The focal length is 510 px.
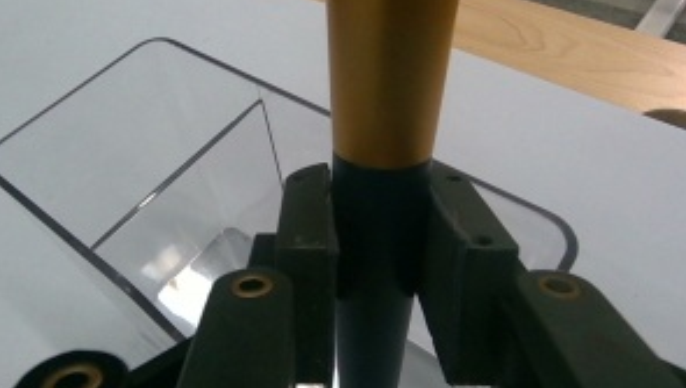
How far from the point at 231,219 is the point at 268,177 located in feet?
0.06

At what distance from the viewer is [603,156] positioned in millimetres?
238

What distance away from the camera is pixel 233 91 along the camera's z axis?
14.1 cm

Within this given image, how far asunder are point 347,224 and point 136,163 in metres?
0.10

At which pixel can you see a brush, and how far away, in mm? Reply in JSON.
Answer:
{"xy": [396, 36], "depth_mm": 69}

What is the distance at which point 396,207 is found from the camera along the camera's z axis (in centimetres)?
8.6

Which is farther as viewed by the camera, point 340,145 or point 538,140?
point 538,140

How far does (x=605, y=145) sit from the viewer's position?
0.24 meters

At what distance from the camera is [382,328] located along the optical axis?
99 millimetres

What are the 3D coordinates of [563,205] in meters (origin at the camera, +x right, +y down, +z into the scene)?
(0.096, 0.005, 0.223)

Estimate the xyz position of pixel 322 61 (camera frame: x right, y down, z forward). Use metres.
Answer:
(-0.013, -0.078, 0.296)

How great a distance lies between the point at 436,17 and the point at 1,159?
0.373ft

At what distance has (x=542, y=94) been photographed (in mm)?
265

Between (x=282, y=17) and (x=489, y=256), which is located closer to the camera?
(x=489, y=256)

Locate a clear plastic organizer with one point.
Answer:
[66,110]

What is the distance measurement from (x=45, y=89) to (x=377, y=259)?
290 mm

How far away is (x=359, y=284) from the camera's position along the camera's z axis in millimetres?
94

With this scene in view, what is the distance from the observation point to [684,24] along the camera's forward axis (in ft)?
4.27

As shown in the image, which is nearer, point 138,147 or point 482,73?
point 138,147
